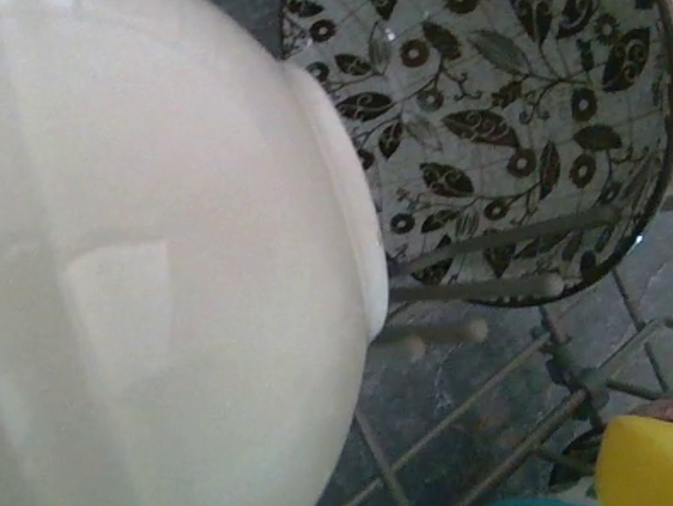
- Does the leaf-patterned bowl near (499, 50) lie within 20 centimeters of the gripper's fingertips in a direct line? Answer yes or no.
= Yes
- Along the horizontal axis, is the cream-white bowl near (55, 238) left of the end effector? Answer yes or no.
= Yes
- Which way does the cream-white bowl near (55, 238) have to go in the picture to reach the leaf-patterned bowl near (499, 50)? Up or down?
= up
- Does the leaf-patterned bowl near (499, 50) lie closer to the camera than the cream-white bowl near (55, 238), or farther from it?
= farther
